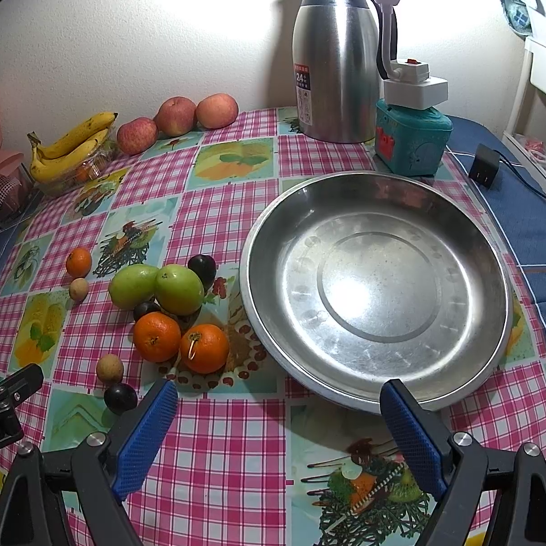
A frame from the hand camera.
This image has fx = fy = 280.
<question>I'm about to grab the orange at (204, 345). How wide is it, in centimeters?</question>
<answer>3.5 cm</answer>
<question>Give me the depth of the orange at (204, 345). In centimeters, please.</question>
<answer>18.8 cm</answer>
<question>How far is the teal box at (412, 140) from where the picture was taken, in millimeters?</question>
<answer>242 mm</answer>
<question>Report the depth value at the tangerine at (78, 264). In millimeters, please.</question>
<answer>260 mm</answer>
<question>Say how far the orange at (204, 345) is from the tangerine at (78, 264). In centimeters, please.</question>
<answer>20.9 cm</answer>
